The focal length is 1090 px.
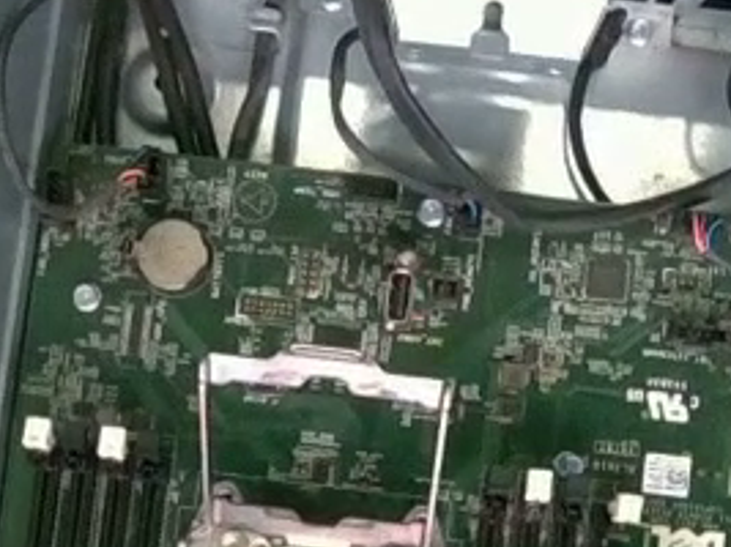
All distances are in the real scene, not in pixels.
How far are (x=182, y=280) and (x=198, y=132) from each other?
1.97 inches

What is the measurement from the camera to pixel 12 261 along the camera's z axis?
303 mm

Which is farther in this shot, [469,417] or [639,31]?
[639,31]

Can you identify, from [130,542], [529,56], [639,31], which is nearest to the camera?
[529,56]

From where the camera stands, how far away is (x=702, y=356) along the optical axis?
0.304m

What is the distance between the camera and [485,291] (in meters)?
0.309

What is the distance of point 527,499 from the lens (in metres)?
0.285

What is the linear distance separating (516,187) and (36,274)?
0.142 meters

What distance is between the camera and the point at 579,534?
0.291 m

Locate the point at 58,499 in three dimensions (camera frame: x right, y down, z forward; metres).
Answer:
(-0.086, 0.063, 0.300)

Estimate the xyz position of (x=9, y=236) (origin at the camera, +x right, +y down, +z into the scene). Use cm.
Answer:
(-9.7, -1.0, 29.9)

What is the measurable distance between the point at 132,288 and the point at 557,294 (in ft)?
0.395

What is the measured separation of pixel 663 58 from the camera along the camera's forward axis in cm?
33.2

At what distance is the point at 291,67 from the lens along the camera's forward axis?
33.6 cm

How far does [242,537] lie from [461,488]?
6.2 centimetres

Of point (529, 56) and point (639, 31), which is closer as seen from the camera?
point (529, 56)

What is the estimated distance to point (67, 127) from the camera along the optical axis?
0.330m
